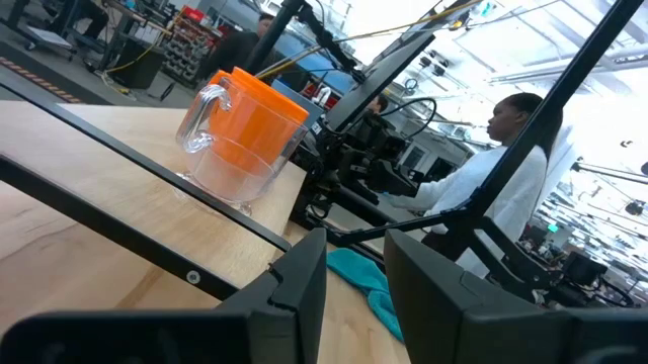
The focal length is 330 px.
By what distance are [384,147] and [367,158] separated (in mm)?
45

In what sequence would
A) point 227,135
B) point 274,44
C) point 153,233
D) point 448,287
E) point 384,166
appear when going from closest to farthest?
point 448,287
point 153,233
point 227,135
point 384,166
point 274,44

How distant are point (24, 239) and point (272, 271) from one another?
0.359 metres

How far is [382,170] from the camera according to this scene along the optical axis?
2.000ft

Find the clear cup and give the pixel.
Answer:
(218, 167)

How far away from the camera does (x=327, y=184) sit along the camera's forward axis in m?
0.754

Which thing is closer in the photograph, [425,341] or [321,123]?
[425,341]

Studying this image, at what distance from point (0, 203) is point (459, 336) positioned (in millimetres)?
440

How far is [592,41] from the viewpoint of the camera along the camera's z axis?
734 millimetres

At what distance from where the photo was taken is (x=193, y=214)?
0.219 m

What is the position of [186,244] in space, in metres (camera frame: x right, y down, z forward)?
(-0.079, 0.033, 0.184)

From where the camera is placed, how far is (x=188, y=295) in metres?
0.364

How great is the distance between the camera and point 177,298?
351 millimetres

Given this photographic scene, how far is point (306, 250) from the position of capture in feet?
0.285

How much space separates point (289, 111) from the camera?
312 millimetres

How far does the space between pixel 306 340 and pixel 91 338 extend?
0.041 metres

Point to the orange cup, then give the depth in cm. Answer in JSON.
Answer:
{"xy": [260, 105], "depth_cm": 29.2}

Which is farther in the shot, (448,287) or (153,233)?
(153,233)

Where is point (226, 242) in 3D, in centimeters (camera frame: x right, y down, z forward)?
(-6.5, 3.6, 21.1)
